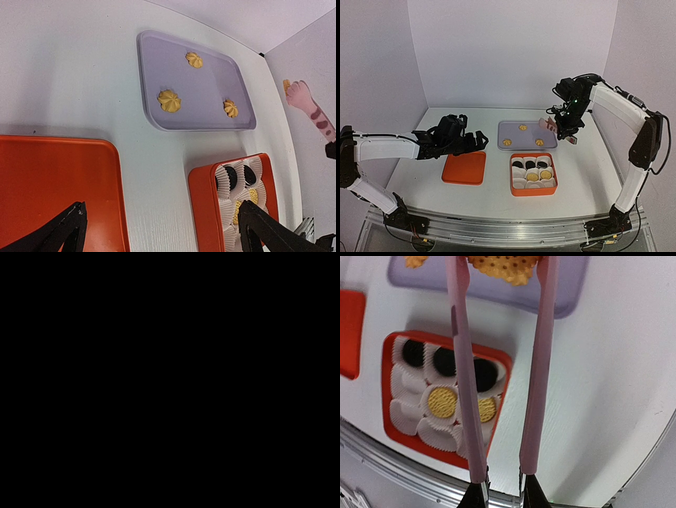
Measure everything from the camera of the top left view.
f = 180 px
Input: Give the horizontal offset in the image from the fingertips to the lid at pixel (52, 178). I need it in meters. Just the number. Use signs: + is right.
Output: -0.14
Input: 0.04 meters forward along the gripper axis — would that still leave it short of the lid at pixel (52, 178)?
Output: Yep
